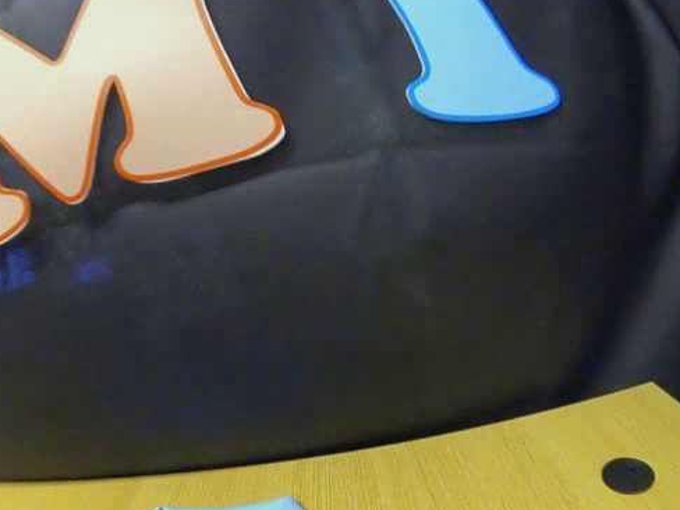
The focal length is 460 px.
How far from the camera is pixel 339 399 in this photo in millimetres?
419

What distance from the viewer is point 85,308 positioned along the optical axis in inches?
13.89

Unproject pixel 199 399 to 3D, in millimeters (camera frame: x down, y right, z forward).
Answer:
(156, -134, 392)

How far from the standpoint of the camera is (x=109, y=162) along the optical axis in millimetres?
340

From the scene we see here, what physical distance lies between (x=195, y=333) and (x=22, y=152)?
0.830 ft

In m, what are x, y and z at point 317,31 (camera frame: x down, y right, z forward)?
(-0.247, -0.008, 0.380)

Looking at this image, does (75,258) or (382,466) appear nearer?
(75,258)

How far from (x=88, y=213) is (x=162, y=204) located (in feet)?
0.218

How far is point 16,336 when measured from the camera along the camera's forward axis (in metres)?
0.341

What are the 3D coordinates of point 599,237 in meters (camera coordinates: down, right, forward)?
(-0.042, 0.297, 0.450)

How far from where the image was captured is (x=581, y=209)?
0.438 meters

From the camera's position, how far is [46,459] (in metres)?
0.372

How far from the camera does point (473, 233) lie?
41.5 centimetres

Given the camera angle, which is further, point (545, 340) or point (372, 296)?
point (545, 340)

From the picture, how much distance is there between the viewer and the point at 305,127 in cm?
37.9

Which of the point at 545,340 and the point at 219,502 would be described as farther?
the point at 545,340

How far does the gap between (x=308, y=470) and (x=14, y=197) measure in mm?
416

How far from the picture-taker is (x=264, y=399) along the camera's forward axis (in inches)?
15.91

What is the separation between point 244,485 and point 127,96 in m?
0.436

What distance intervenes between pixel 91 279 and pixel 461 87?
1.316 feet

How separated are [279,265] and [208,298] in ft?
0.232
